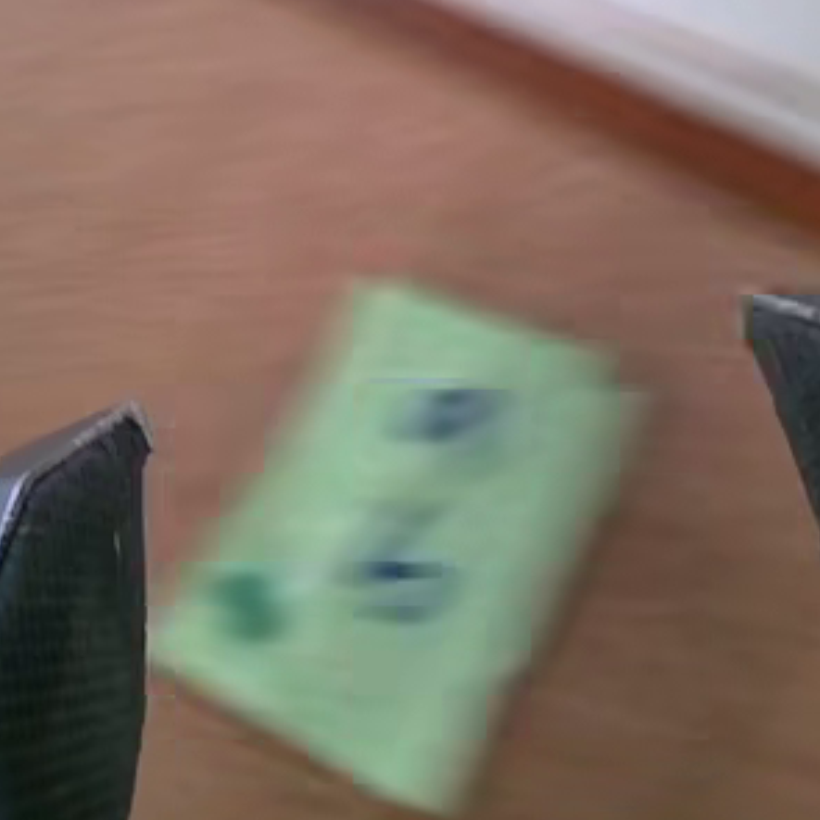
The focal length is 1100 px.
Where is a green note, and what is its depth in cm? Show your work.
Location: (373, 590)
Edge pixels: (295, 742), (507, 319)
Apparent size = √((507 - 295)² + (742 - 319)²) = 473 px
True size ≈ 8.2 cm
Distance = focal length · true size / apparent size = 1100 · 8.2 / 473 = 19.1 cm
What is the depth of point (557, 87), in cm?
23.4
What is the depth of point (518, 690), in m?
0.17
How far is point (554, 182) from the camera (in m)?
0.22
